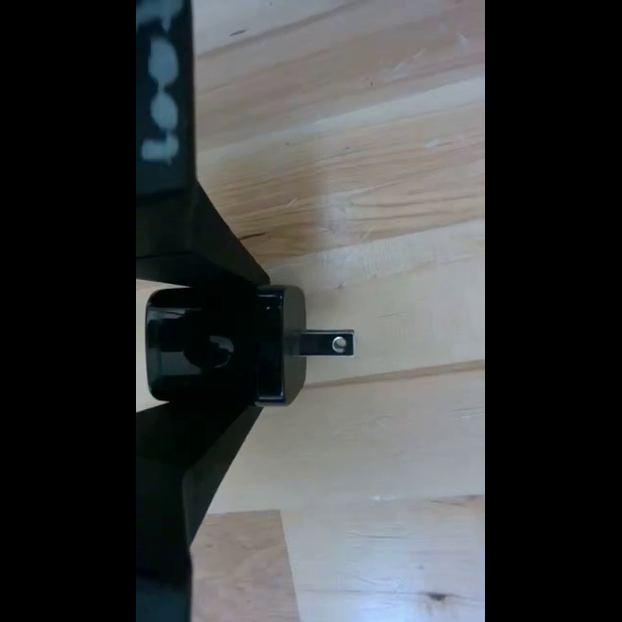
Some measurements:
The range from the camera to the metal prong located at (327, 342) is 9.0 cm.
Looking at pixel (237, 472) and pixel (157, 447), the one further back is pixel (237, 472).
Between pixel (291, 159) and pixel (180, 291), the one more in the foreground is pixel (180, 291).
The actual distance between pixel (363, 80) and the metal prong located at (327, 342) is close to 8.0 cm.
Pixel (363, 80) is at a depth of 9.4 cm.
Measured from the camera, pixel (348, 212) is 9.8 cm away.
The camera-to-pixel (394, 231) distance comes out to 9.5 cm.
